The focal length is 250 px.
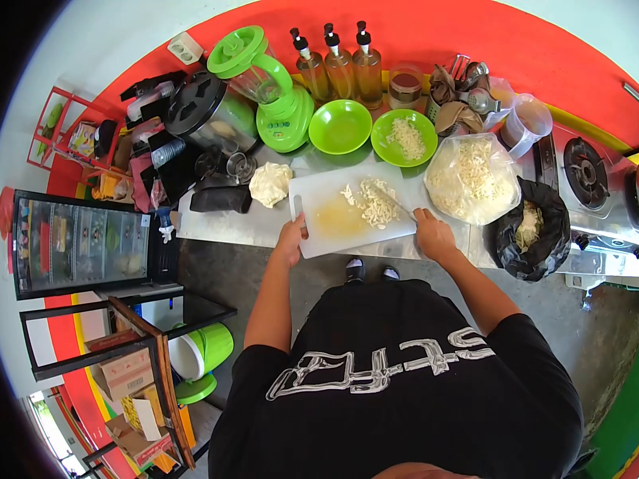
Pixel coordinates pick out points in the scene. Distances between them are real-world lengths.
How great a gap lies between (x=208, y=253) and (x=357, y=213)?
1.359 metres

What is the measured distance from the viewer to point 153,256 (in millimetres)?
1497

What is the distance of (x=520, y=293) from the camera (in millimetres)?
1092

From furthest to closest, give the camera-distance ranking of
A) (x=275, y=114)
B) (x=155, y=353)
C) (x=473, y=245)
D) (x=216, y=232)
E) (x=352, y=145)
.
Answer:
(x=155, y=353), (x=216, y=232), (x=352, y=145), (x=275, y=114), (x=473, y=245)

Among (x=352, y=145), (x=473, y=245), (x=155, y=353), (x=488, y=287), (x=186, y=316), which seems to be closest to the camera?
(x=488, y=287)

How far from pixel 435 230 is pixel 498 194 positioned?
0.183 metres

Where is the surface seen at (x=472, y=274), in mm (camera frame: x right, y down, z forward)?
(295, 70, 407)

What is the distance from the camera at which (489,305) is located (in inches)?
13.91

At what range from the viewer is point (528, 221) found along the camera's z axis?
467 millimetres

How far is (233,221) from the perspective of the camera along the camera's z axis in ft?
2.482

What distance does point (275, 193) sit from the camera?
26.41 inches

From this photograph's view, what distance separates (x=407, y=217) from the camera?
1.968 feet

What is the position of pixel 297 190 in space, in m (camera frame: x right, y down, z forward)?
(-0.060, -0.128, 0.629)

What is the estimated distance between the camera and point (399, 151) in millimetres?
606

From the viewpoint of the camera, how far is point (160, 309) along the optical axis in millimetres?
1480

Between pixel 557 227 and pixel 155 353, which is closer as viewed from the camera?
pixel 557 227

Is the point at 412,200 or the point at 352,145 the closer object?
the point at 412,200

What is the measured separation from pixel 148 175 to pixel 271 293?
1.891ft

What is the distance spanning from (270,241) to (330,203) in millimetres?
223

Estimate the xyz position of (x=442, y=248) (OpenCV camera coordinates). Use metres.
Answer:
(0.265, 0.019, 0.485)

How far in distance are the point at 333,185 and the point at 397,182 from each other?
172mm

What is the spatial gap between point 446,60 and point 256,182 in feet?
1.982

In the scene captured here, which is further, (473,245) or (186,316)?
(186,316)
